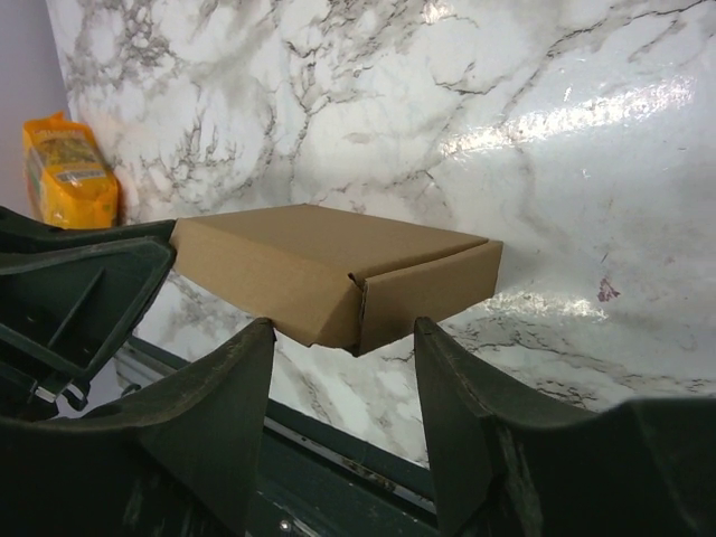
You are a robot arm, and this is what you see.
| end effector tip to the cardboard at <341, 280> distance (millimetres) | 23 |
